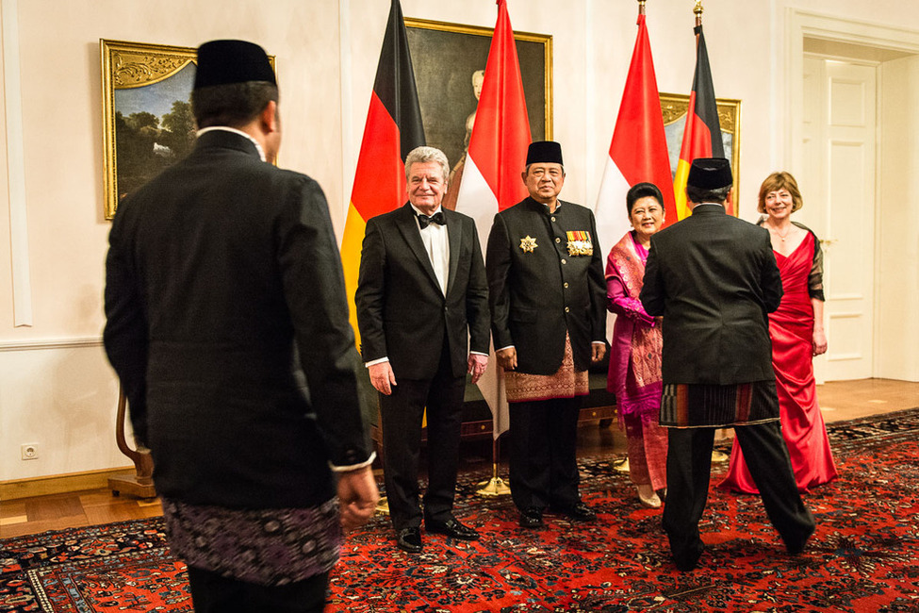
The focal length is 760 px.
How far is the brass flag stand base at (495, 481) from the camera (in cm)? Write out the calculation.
Edge pixels: (493, 439), (505, 495)
Actual span ≈ 29.5 cm
Apparent span = √((505 - 493)² + (495 - 439)²) = 57 px
Depth = focal length × actual span / apparent span = 760 × 29.5 / 57 = 393.3 cm
